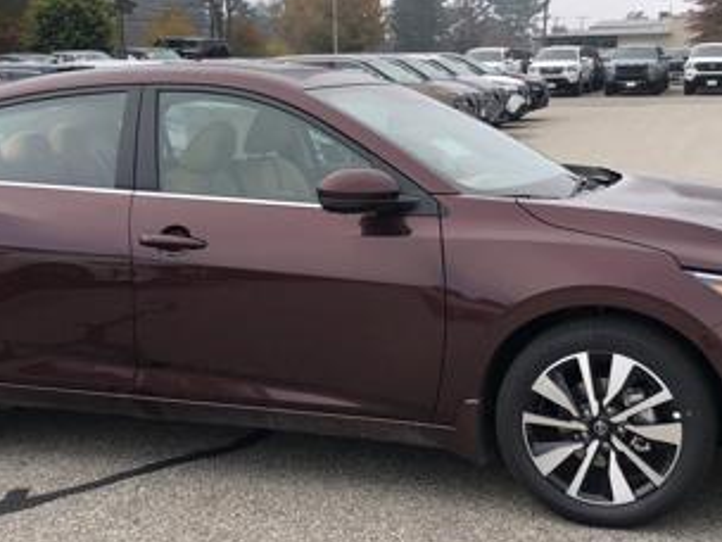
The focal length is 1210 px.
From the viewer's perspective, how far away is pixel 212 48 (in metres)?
48.7

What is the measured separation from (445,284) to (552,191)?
694 millimetres

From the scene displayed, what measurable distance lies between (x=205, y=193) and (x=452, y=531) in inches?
59.0

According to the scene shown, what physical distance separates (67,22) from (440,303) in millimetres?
53428

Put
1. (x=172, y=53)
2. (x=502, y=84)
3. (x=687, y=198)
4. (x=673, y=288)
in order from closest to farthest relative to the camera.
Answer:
(x=673, y=288) < (x=687, y=198) < (x=502, y=84) < (x=172, y=53)

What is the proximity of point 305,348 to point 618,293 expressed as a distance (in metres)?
1.09

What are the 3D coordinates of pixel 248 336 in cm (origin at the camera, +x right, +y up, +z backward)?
(-40, -23, -431)

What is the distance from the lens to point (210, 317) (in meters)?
4.35

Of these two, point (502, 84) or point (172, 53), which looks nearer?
point (502, 84)

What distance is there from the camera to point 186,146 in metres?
4.54

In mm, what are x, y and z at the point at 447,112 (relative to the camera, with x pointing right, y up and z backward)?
(370, 676, -5198)

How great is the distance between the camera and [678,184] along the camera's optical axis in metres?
4.99

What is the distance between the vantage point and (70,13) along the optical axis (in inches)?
2140

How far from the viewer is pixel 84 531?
411cm

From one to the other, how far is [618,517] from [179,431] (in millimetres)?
2006

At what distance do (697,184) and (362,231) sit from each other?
5.44 feet

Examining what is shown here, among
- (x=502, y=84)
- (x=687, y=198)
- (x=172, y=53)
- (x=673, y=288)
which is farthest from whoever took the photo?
(x=172, y=53)

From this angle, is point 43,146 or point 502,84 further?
point 502,84

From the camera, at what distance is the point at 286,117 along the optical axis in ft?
14.6

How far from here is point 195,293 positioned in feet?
14.3

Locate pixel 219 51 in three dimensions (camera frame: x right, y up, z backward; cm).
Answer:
(-567, 881, -4839)

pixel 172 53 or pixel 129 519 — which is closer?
pixel 129 519

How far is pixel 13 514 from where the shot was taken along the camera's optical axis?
4277 millimetres
